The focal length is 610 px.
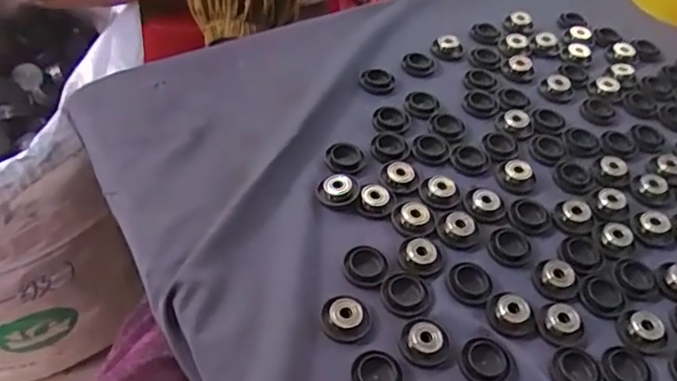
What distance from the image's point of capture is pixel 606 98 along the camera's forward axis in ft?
1.96

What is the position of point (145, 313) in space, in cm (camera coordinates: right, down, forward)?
(-15.7, 10.0, 49.8)

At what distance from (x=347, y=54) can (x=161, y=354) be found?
332 mm

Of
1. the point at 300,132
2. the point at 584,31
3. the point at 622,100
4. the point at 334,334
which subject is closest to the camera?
the point at 334,334

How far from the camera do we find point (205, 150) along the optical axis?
1.660 feet

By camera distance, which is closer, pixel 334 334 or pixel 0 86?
pixel 334 334

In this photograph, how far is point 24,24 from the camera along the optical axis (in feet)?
2.28

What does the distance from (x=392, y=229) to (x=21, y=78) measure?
42.3cm

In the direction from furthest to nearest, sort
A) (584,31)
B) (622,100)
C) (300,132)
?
(584,31) > (622,100) > (300,132)

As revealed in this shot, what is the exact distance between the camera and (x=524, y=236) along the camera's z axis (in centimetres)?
47.0

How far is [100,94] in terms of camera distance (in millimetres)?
540

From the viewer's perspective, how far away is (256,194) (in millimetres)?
463

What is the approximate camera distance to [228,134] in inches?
20.32

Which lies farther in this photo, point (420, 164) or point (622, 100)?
point (622, 100)

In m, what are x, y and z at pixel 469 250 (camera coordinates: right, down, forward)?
(0.098, 0.044, 0.456)

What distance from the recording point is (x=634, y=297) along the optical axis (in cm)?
44.5

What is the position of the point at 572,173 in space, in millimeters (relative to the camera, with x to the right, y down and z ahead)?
(201, -15, 526)

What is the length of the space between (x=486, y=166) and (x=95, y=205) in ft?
1.21

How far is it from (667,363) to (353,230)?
23.2 cm

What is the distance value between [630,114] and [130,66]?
1.566 ft

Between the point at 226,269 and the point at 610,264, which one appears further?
the point at 610,264

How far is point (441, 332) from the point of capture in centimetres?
40.0

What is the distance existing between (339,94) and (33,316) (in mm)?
388
